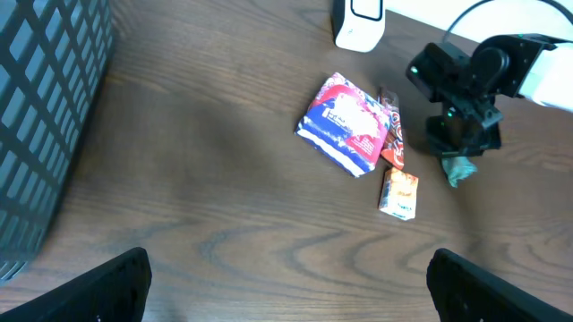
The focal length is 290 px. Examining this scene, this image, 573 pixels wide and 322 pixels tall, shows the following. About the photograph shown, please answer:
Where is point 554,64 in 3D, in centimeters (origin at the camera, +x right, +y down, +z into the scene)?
(26.7, -9.7, 28.8)

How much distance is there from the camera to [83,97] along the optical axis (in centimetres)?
33.1

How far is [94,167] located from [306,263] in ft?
0.994

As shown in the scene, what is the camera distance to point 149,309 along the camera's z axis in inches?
12.94

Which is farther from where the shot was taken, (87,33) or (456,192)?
(456,192)

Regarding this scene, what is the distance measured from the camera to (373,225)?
47.1 centimetres

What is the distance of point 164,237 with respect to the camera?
0.358 meters

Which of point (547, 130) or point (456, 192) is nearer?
point (456, 192)

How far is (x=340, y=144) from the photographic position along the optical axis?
1.489 ft

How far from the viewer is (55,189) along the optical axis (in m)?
0.305

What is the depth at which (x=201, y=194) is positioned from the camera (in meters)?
0.391

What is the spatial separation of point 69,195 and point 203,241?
0.538 feet

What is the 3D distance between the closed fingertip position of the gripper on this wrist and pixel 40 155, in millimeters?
273

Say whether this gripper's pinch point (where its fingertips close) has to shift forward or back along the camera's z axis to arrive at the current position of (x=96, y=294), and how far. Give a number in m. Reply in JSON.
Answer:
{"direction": "back", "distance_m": 0.024}

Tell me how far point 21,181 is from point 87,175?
122mm

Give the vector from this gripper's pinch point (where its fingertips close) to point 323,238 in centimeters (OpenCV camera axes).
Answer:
(5.4, 8.1, 33.8)

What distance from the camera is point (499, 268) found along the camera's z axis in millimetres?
538

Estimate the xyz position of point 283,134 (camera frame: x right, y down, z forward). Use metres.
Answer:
(-0.008, -0.043, 0.467)

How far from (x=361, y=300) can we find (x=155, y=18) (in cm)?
53.4

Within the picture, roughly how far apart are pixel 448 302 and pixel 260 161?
36.7 centimetres

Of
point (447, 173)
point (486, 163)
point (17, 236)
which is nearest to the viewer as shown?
point (17, 236)

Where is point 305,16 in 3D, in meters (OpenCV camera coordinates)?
(0.035, -0.289, 0.577)

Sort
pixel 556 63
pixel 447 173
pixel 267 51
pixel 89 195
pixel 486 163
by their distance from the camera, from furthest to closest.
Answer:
pixel 486 163 > pixel 447 173 > pixel 267 51 > pixel 89 195 > pixel 556 63

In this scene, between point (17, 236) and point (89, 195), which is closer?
point (17, 236)

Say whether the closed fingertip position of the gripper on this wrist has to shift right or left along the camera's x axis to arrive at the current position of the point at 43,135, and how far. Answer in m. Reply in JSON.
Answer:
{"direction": "left", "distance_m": 0.214}

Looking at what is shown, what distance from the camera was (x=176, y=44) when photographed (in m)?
0.453

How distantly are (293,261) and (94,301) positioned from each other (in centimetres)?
35.5
